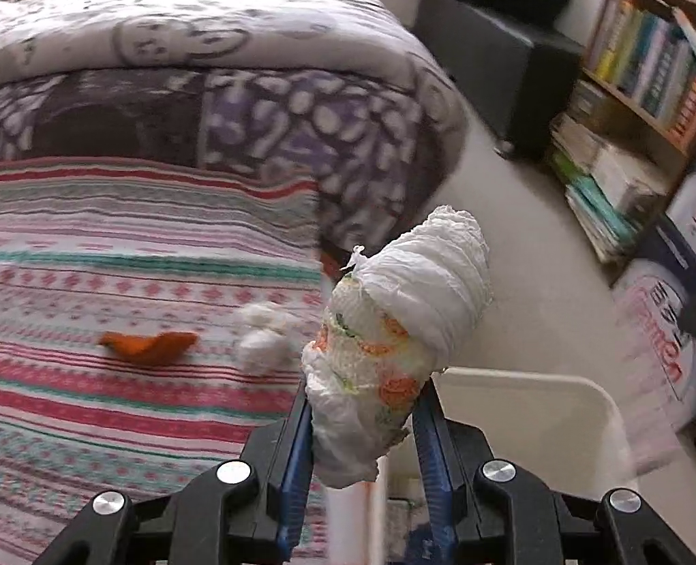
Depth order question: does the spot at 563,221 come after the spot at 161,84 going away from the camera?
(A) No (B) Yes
B
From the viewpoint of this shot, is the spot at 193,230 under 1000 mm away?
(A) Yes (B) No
A
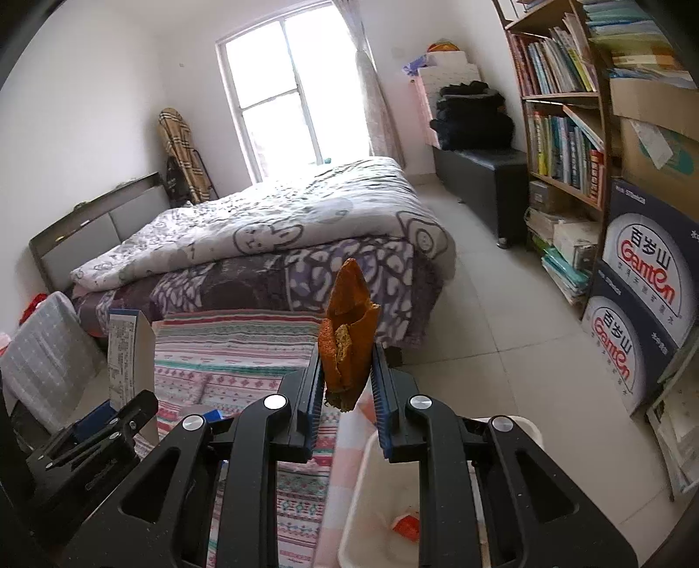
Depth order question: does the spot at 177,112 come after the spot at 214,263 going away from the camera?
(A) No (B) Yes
B
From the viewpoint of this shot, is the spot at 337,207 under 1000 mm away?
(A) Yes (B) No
A
